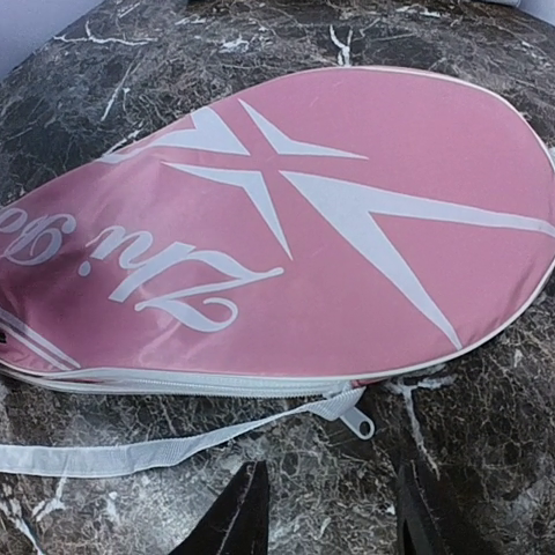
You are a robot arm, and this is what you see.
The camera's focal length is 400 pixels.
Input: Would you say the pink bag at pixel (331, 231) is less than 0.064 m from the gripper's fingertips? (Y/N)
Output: N.
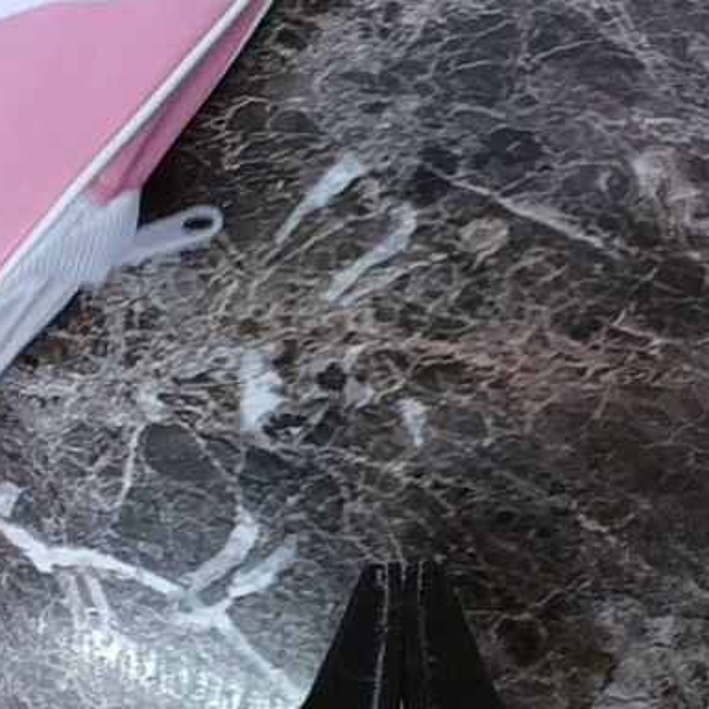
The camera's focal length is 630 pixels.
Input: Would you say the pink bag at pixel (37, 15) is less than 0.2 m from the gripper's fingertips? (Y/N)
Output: Y.
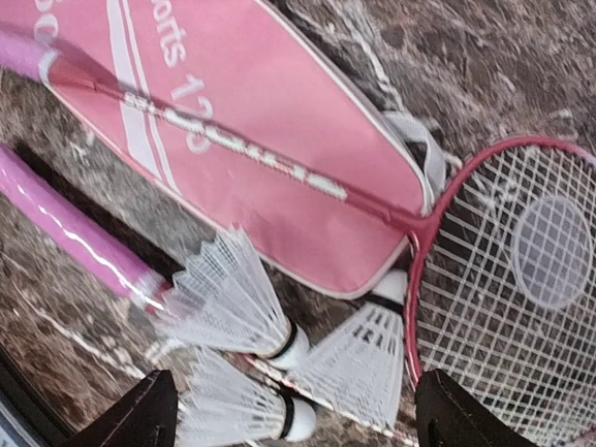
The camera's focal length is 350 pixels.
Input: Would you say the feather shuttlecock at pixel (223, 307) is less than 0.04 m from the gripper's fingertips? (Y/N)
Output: N.
